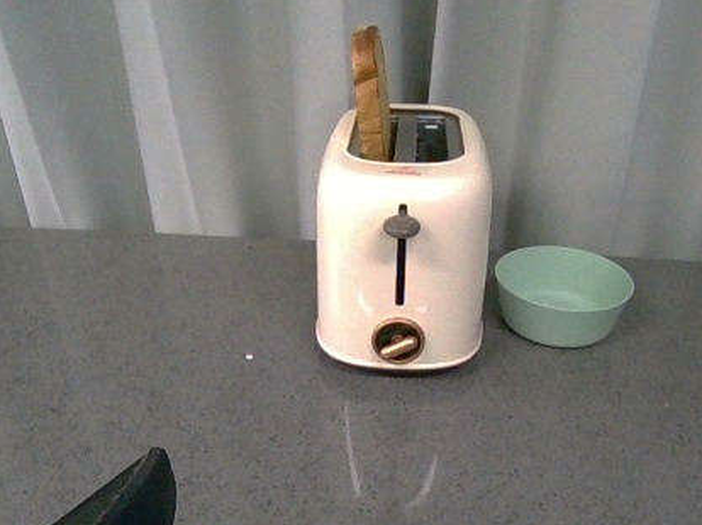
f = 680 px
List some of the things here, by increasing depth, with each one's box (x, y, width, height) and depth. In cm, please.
1. cream toaster: [315, 105, 177, 266]; 46.4 cm
2. brown bread slice: [351, 25, 41, 136]; 49.8 cm
3. green bowl: [495, 246, 139, 101]; 65.6 cm

